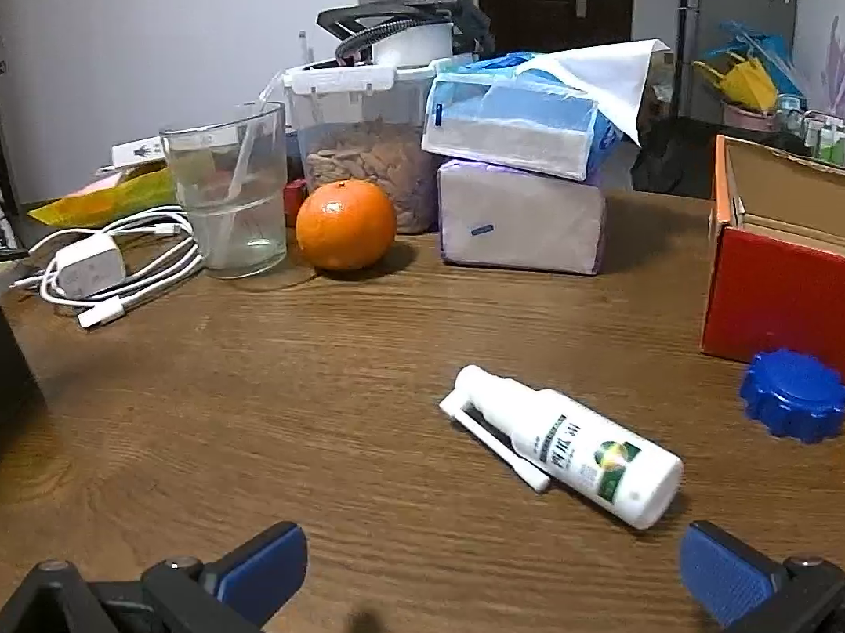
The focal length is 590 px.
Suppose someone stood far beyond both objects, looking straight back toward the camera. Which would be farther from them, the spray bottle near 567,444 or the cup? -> the spray bottle
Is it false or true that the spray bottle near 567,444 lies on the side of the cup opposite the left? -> true
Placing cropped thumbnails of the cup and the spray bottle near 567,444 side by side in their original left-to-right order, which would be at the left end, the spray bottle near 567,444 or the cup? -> the cup
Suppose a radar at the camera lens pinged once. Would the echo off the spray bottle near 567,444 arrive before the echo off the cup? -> yes
